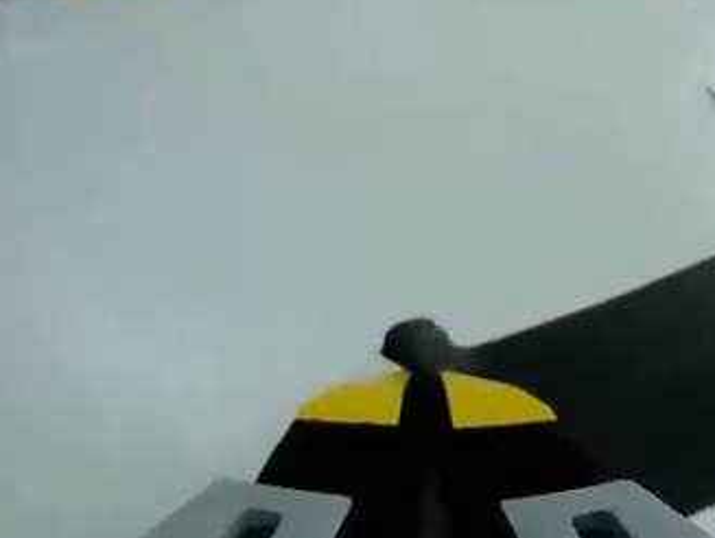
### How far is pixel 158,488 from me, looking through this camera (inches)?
6.1 in

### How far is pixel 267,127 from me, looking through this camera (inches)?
12.1 in

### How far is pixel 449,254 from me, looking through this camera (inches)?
8.8 in

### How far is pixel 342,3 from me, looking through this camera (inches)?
18.9 in

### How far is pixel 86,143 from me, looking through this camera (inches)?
12.4 in

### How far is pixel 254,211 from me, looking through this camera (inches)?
10.0 in

